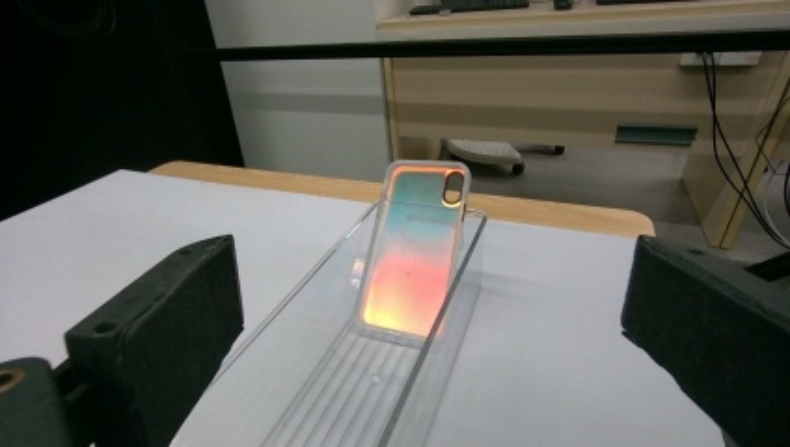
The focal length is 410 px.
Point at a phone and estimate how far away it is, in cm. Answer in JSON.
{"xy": [410, 265], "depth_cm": 32.1}
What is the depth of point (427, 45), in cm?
107.4
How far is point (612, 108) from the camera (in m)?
1.260
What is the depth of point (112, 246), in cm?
46.9
